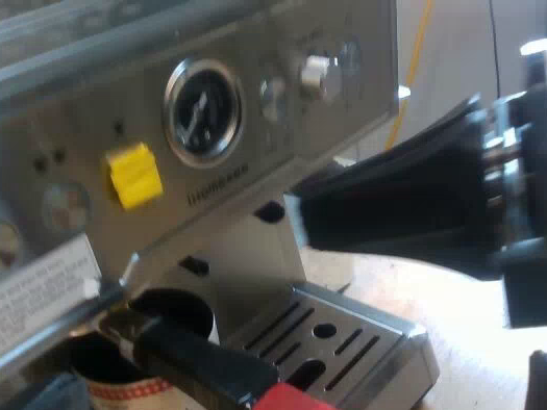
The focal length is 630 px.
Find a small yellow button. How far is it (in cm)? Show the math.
Pixel: (134, 174)
Edge pixels: (126, 148), (143, 202)
Span in the image = √((143 - 126)² + (202 - 148)²) = 57 px
Actual span ≈ 2.2 cm
Depth = focal length · actual span / span in the image = 630 · 2.2 / 57 = 24.3 cm
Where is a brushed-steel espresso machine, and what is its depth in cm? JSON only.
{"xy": [129, 139], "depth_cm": 24.3}
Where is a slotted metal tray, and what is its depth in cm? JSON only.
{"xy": [358, 358], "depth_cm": 45.4}
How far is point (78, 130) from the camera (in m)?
0.225
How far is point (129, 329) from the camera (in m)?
0.287
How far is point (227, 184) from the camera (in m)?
0.293
